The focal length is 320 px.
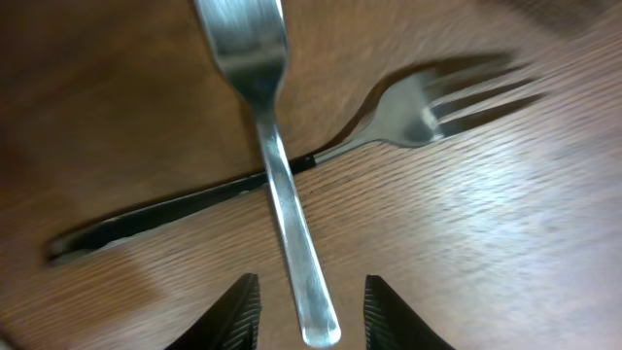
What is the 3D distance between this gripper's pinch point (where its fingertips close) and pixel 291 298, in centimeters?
5.9

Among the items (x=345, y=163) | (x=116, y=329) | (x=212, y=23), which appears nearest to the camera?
(x=212, y=23)

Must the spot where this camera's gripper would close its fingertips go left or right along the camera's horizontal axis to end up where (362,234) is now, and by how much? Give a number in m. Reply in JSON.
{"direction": "right", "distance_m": 0.024}

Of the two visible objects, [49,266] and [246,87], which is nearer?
[246,87]

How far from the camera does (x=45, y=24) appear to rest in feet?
0.335

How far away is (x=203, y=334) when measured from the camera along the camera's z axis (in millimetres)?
60

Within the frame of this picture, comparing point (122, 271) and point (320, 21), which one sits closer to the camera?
point (320, 21)

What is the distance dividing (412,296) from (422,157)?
0.070m

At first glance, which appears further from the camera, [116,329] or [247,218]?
[116,329]

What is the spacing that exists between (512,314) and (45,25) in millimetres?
229

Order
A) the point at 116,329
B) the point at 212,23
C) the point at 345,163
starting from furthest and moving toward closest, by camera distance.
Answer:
the point at 116,329 → the point at 345,163 → the point at 212,23

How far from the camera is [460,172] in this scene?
126 mm

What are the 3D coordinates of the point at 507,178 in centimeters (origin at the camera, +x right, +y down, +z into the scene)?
(8.2, 0.2, 12.8)

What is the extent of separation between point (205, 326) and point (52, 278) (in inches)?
4.80

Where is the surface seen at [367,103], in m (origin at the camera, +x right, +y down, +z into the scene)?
(0.022, -0.026, 0.115)

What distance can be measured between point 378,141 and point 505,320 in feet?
0.389

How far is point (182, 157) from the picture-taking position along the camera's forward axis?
0.395 feet

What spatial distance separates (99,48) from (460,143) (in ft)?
0.439

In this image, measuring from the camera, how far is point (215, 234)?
13.4 cm

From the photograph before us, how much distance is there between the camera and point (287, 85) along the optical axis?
11.2 centimetres

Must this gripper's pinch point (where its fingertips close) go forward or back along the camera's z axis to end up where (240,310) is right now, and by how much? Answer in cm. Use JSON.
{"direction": "back", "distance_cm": 2.3}

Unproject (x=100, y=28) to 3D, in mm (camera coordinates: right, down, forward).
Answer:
(-69, -48, 103)

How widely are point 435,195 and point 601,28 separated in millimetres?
79

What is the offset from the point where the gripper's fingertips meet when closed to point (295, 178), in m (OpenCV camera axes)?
(-0.005, -0.033, 0.030)

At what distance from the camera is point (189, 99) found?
11.3 cm

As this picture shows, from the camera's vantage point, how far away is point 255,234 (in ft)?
0.439

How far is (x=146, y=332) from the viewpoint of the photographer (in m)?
0.153
